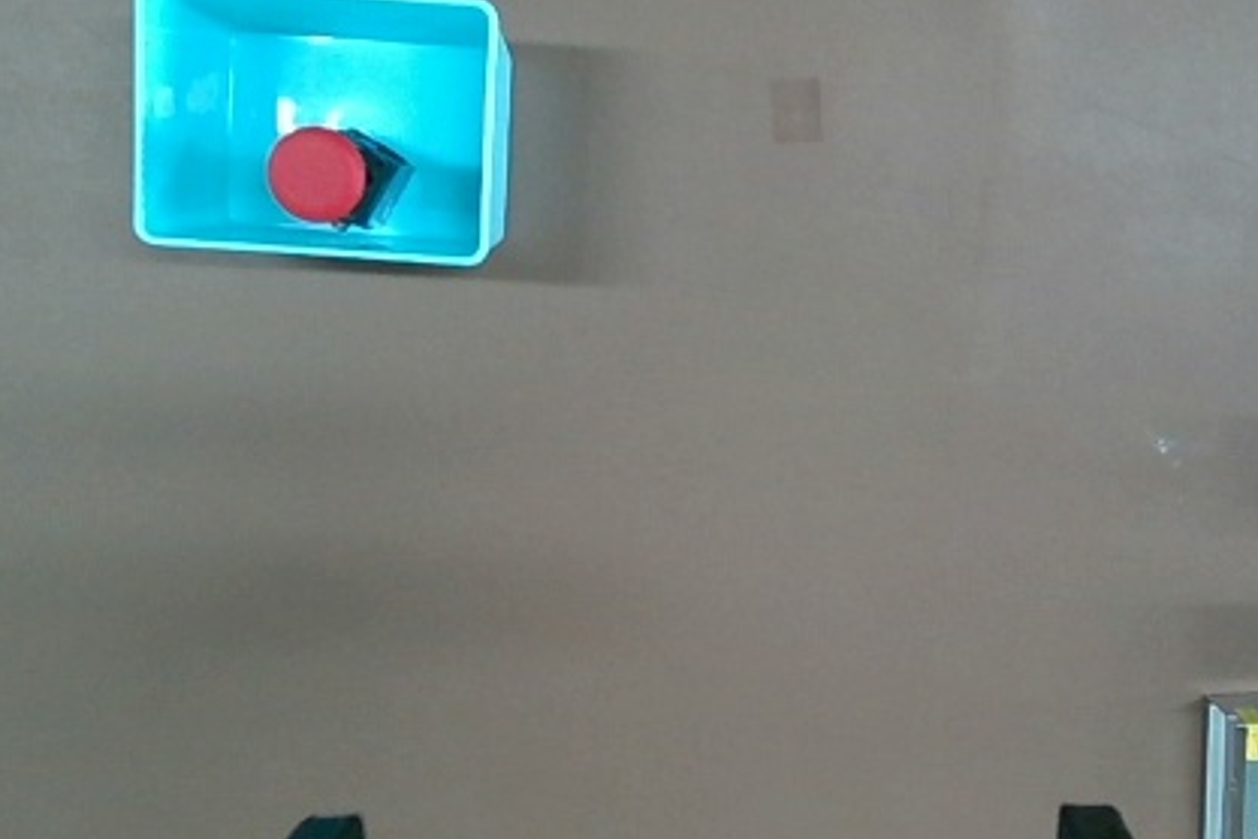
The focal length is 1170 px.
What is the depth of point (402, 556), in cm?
57.2
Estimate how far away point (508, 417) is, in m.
0.567
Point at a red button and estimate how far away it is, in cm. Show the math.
Pixel: (318, 170)
Opposite edges: (270, 175), (366, 175)
Size in the image = 366 − 270 = 96 px
Actual size ≈ 3.9 cm
Depth = focal length × actual size / size in the image = 1170 × 3.9 / 96 = 47.5 cm
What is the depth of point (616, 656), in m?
0.586
